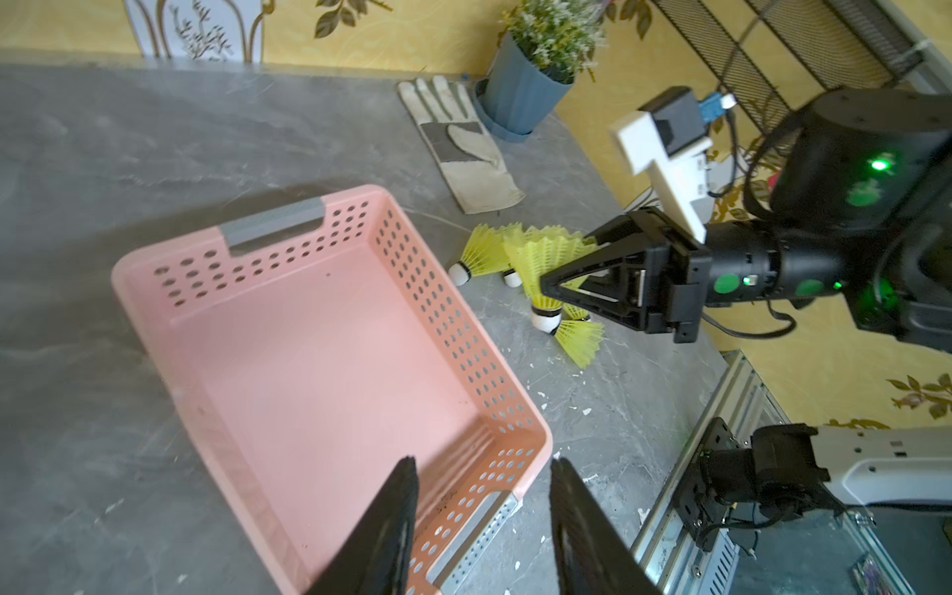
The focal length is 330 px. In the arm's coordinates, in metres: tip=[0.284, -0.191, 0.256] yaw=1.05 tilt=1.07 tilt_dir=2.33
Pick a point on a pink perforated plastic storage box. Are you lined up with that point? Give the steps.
Pink perforated plastic storage box: pixel (332, 364)
Going straight down, the gripper lands at: (344, 490)
Offset right in the image ≈ -0.030 m
Offset up in the image ≈ 0.099 m
Image right, in the arm's axes = (cos(yaw), sin(yaw)) = (cos(1.05), sin(1.05)) = (0.498, 0.867)
Image up, in the arm's axes = (-sin(yaw), cos(yaw)) = (-0.867, 0.498)
Move = offset right × image right + offset up × image up = -0.030 × (0.498, 0.867) + 0.099 × (-0.867, 0.498) = (-0.101, 0.023) m
New position = tip + move = (0.284, -0.191) + (-0.101, 0.023) = (0.183, -0.168) m
Length of the move = √((-0.101)² + 0.023²) = 0.104 m
Lined up (within 0.02 m)? 0.104 ≥ 0.02, so no
